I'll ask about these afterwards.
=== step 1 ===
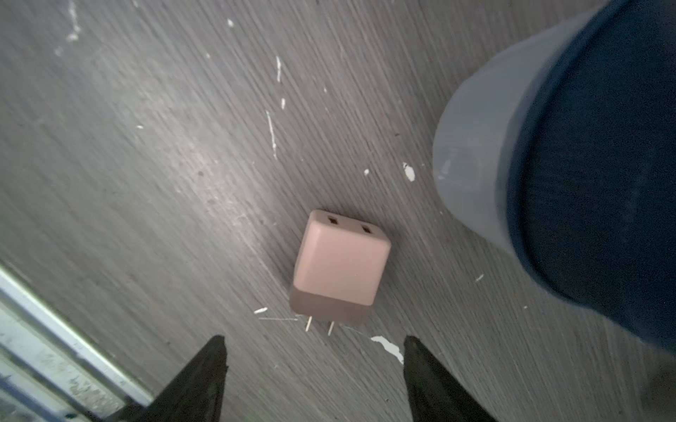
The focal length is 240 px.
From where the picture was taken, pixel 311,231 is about 107mm away.
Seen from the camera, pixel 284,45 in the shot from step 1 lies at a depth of 105mm.
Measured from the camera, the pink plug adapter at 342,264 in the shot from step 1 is 109mm away.
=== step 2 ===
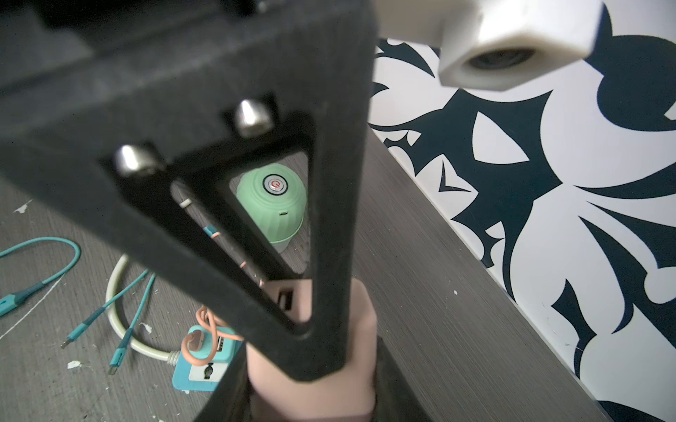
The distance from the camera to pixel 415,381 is 319mm.
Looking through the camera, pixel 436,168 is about 534mm away.
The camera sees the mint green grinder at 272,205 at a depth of 256mm.
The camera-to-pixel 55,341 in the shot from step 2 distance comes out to 235mm.
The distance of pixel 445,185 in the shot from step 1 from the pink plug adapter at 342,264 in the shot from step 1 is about 59mm.
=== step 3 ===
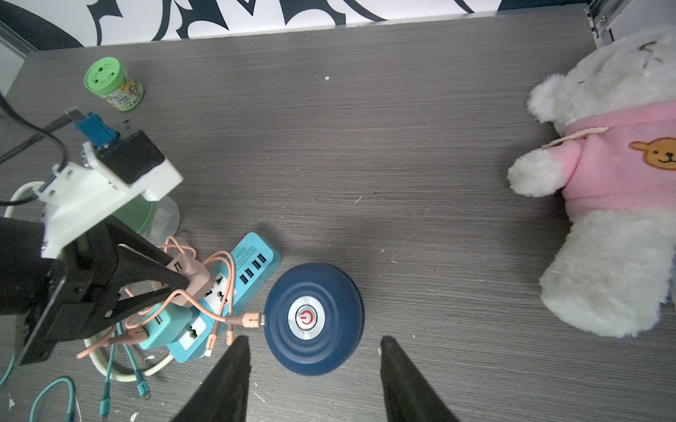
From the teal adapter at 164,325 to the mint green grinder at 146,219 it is 128mm.
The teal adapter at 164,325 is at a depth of 235mm.
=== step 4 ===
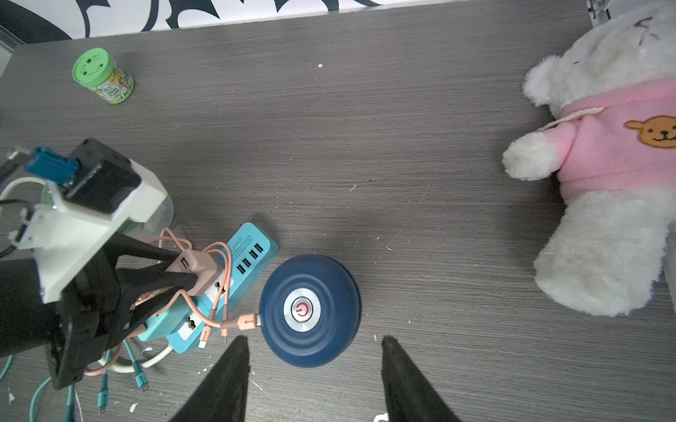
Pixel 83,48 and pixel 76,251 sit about 623mm from each other.
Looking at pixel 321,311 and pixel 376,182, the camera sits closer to pixel 321,311.
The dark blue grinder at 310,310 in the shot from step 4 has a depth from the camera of 179mm.
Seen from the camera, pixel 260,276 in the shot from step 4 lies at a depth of 310mm.
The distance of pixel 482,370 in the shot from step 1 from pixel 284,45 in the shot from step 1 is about 226mm.
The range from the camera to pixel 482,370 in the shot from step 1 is 167mm.
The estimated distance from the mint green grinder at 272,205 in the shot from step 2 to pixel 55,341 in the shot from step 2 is 247mm.
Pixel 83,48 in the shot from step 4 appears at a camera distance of 509mm.
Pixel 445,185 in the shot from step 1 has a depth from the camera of 110mm.
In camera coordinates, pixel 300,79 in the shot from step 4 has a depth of 392mm.
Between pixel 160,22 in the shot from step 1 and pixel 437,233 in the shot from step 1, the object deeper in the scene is pixel 437,233 in the shot from step 1.
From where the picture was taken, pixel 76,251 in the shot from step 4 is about 149mm away.
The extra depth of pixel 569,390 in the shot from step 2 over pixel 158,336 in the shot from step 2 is 126mm.
